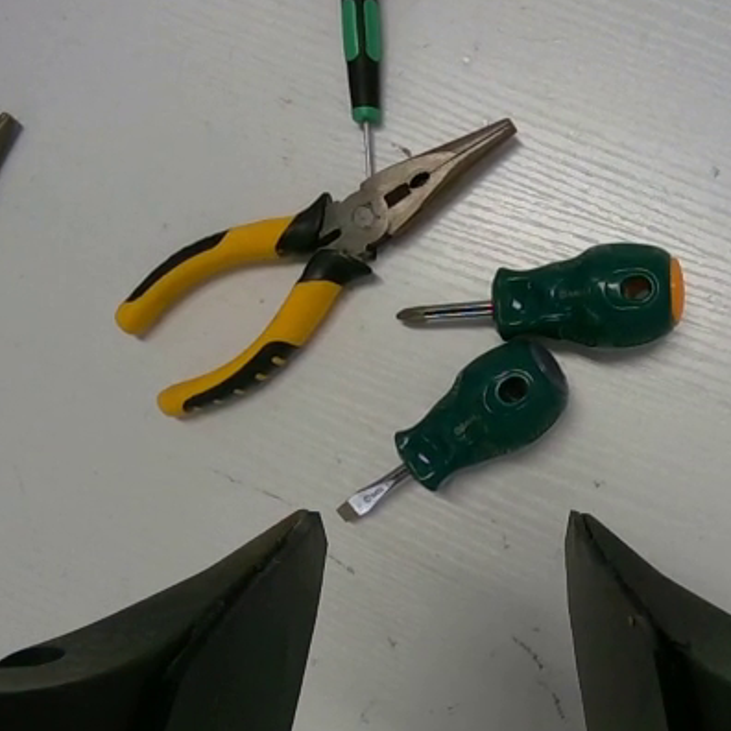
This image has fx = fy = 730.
Align with the thin screwdriver located at (359, 39): left or right?
Answer:
left
Given the gripper's current pointing direction, how far ahead of the fingertips is the thin screwdriver located at (359, 39)? Report lengths in centimeters. Digits only.
Answer:
19.0
